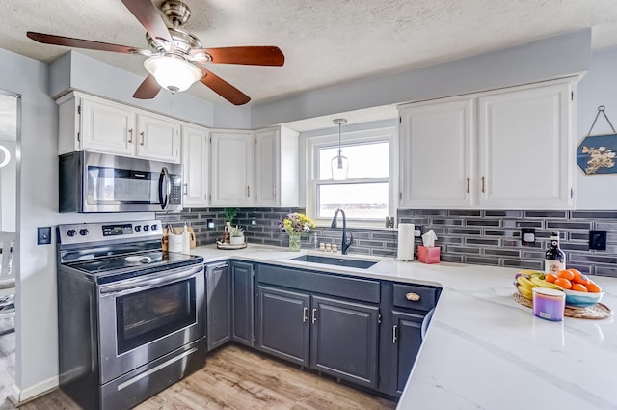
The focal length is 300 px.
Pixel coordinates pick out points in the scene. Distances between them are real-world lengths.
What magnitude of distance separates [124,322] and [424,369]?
189 centimetres

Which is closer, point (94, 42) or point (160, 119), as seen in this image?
point (94, 42)

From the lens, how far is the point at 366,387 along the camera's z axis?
2.09 meters

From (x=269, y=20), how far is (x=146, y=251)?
2110 millimetres

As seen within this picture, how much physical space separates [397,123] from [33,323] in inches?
125

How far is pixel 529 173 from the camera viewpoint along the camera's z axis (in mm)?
1909

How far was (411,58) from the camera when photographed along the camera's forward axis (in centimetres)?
207

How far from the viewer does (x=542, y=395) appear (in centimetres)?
74

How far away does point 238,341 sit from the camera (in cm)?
270

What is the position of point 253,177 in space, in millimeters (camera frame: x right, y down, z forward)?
(-576, -281, 3129)

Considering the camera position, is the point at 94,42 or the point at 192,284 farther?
the point at 192,284

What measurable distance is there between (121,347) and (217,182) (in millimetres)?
1645

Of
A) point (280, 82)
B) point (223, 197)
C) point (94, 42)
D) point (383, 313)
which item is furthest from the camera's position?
point (223, 197)

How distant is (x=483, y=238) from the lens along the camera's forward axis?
7.44 feet

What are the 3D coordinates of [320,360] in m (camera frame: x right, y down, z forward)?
(0.09, 1.17, 2.26)

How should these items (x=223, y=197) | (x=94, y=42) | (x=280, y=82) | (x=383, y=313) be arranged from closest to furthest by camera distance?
(x=94, y=42), (x=383, y=313), (x=280, y=82), (x=223, y=197)

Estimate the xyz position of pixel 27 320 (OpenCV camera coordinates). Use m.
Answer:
(-1.95, 0.80, 2.08)

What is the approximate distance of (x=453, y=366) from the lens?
33.9 inches

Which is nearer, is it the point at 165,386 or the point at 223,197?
the point at 165,386

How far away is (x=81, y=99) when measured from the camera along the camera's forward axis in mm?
2088

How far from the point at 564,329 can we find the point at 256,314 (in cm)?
207

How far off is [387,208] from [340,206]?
1.56 feet

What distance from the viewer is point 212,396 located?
2.09 m
